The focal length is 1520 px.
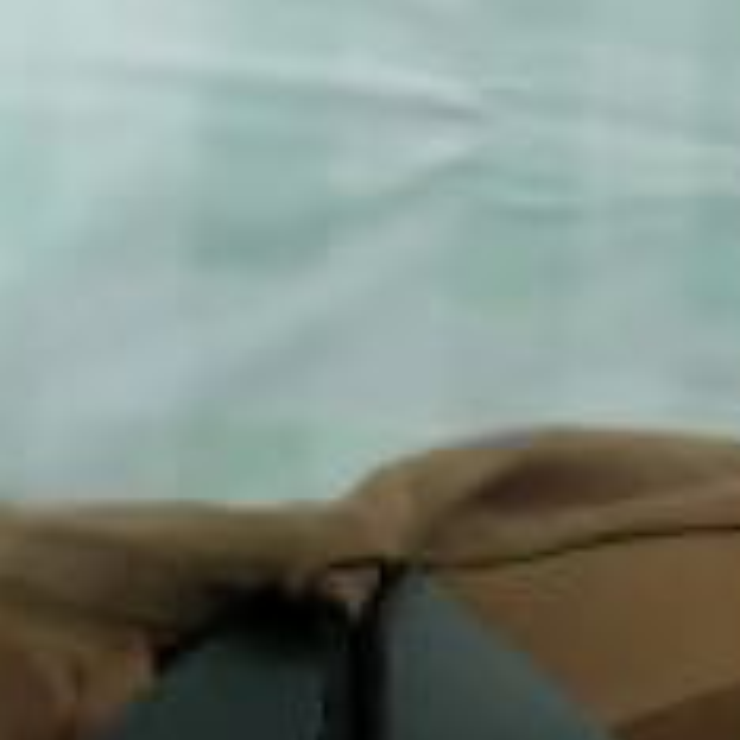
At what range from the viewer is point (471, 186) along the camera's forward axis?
0.436 meters

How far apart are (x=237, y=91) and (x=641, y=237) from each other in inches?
5.14

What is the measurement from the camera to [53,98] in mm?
393

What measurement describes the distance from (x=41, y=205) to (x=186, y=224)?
38 mm

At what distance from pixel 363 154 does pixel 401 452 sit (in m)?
0.084

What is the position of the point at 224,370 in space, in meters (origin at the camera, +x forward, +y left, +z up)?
(0.406, 0.039, 0.000)

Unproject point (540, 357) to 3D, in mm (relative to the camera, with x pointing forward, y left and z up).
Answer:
(441, -50, 4)

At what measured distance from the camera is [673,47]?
18.20 inches

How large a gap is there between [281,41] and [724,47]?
5.67 inches

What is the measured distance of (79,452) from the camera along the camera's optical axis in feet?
1.279

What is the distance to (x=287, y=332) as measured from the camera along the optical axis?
16.26 inches

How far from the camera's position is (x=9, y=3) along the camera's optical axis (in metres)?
0.390

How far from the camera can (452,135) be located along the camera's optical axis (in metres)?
0.435

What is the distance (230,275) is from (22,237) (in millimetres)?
56

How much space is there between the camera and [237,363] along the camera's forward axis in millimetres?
407

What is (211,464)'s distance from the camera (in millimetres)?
402

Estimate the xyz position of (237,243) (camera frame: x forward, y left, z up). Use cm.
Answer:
(41.0, 3.6, 3.4)

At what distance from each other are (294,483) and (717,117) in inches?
6.98
